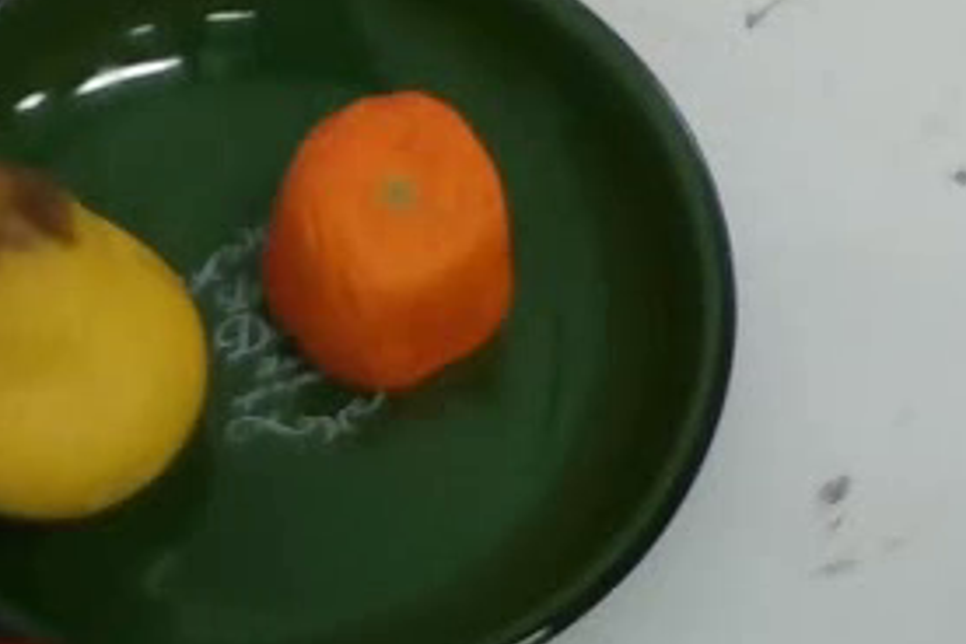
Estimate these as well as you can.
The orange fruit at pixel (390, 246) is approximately 5.9 cm in width.
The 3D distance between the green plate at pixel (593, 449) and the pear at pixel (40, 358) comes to 14.4 cm.
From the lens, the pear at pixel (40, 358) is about 46.1 cm away.
